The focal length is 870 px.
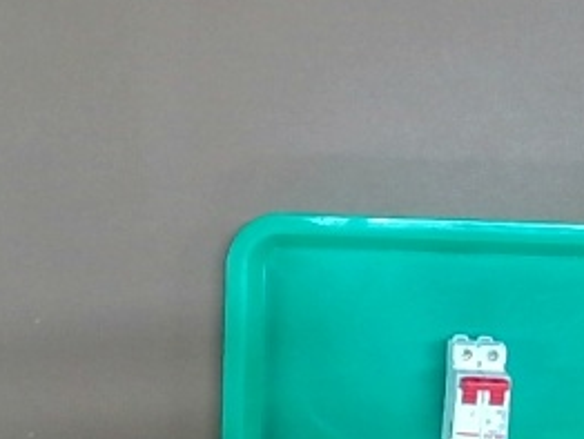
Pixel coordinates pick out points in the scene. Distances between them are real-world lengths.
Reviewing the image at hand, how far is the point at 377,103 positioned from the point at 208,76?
0.121m

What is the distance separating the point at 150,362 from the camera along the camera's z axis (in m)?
0.624

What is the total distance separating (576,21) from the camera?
600mm

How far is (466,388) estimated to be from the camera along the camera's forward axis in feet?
1.779

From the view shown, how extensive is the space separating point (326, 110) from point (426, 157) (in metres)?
0.078

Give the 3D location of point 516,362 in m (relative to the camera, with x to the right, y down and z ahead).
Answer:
(0.160, 0.102, 0.603)

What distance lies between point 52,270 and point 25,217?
4.3 cm

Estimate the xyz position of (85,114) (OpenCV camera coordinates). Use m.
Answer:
(-0.145, -0.073, 0.627)

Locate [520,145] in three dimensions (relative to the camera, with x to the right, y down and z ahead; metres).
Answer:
(0.161, -0.051, 0.603)

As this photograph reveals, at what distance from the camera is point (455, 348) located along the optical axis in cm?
57.1

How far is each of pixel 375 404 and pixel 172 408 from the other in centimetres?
14.6

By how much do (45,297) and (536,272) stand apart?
351 mm

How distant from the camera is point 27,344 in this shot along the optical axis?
0.631m

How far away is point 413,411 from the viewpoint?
2.000ft

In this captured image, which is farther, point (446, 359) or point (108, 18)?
point (108, 18)

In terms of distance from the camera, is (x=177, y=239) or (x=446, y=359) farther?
(x=177, y=239)

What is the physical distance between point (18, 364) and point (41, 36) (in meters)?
0.234

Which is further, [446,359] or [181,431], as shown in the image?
[181,431]

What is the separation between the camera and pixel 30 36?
63.0 cm

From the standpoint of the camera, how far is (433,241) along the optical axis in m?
0.595

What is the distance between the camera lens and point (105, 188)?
0.626 m
